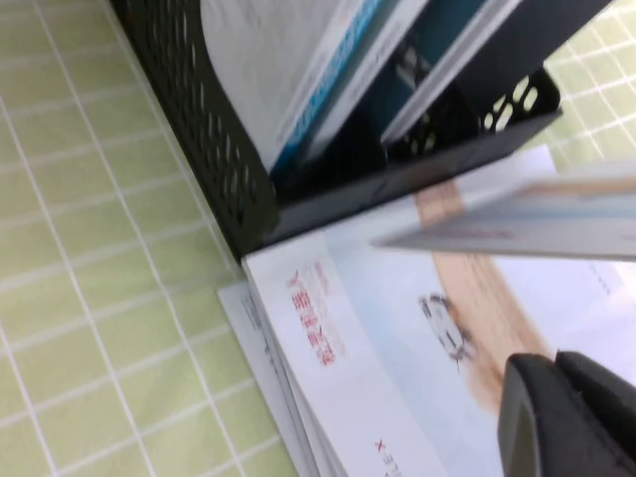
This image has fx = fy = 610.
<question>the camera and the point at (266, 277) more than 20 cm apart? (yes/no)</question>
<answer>yes</answer>
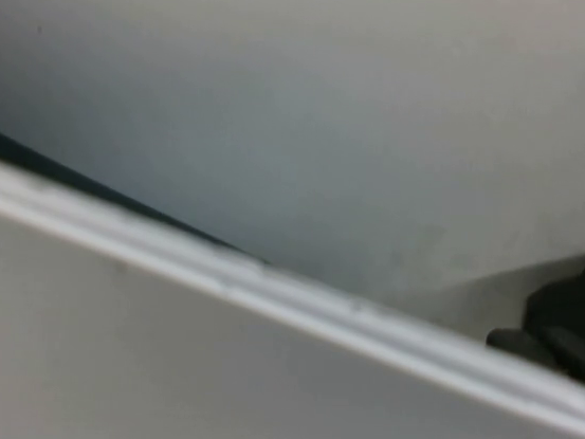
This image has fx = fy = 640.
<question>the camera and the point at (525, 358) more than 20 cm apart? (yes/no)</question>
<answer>no</answer>
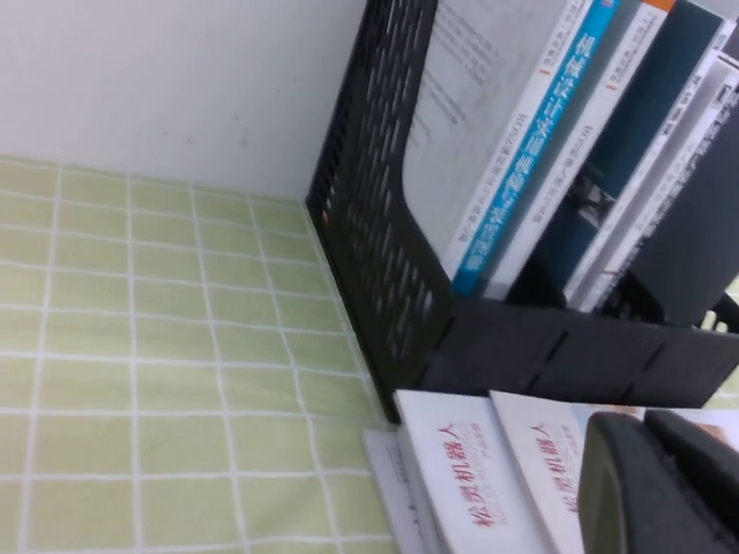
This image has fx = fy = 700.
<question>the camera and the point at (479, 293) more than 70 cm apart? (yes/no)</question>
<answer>no</answer>
